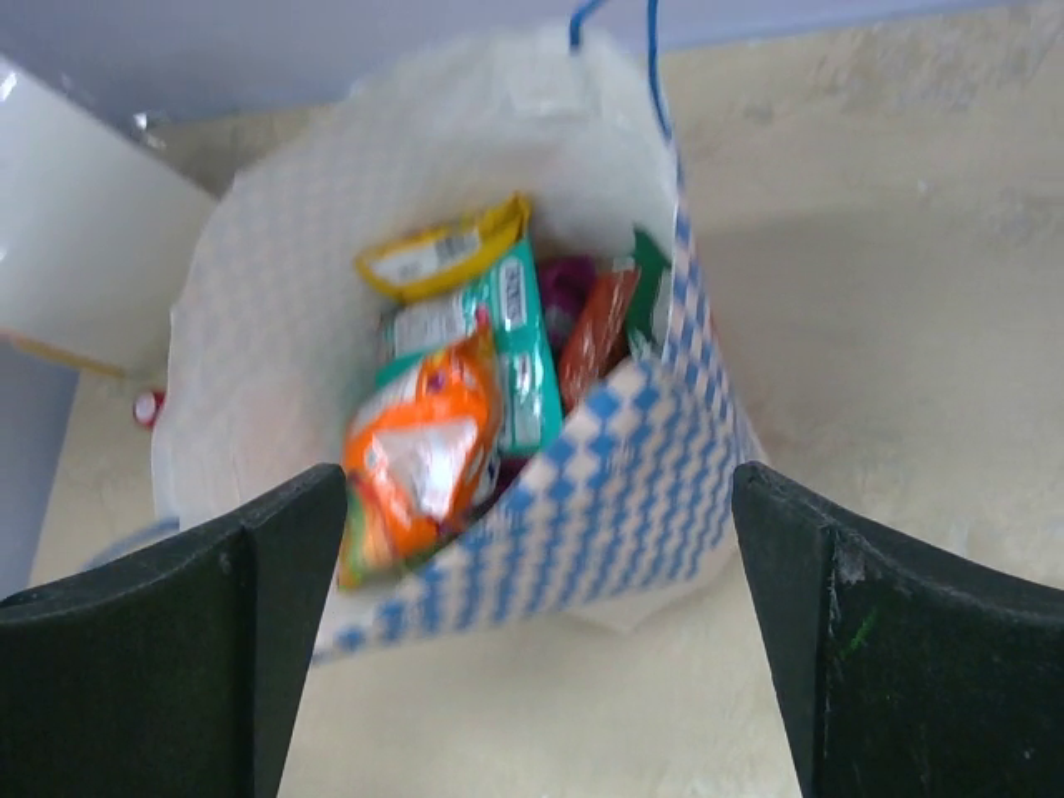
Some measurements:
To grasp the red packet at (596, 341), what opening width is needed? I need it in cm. 3.0 cm.
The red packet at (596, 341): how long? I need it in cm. 9.3 cm.
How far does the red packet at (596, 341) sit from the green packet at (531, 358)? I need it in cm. 4.1 cm.
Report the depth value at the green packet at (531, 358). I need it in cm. 39.4 cm.
